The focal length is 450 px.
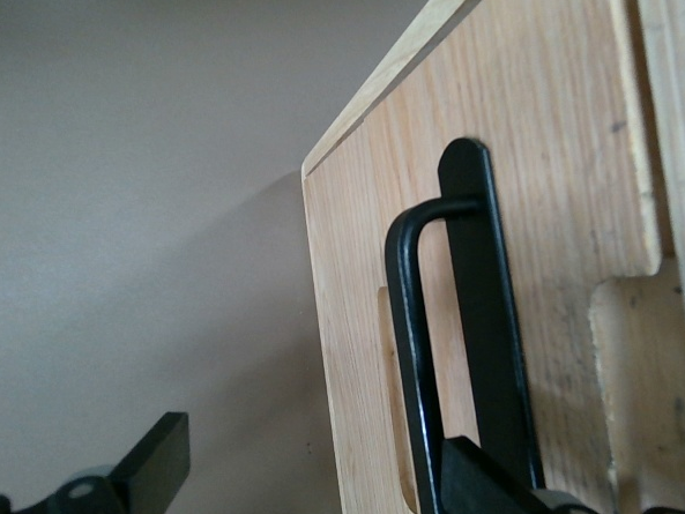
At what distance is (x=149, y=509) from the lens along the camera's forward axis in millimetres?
119

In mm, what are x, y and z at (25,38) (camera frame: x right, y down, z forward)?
(-234, -162, 334)

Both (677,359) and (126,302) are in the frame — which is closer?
(677,359)

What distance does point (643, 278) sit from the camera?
0.102 m

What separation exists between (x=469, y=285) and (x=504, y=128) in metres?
0.054

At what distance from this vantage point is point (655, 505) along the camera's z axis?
105 mm

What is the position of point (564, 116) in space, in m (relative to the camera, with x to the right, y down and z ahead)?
(0.057, -0.036, 0.114)

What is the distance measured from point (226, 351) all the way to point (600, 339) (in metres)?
0.303

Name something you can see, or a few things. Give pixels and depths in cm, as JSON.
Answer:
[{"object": "top drawer", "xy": [352, 306], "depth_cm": 30.1}]

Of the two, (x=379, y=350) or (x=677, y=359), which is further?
(x=379, y=350)

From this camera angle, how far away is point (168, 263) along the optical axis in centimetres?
35.5

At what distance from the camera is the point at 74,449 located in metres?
0.327

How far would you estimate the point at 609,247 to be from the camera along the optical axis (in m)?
0.106

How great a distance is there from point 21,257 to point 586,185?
36.3cm

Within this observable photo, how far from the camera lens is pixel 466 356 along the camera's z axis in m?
0.165

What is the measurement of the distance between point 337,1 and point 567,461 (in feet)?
1.373

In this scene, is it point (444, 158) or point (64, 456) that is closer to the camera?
point (444, 158)

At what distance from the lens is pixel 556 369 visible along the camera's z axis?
12.7cm
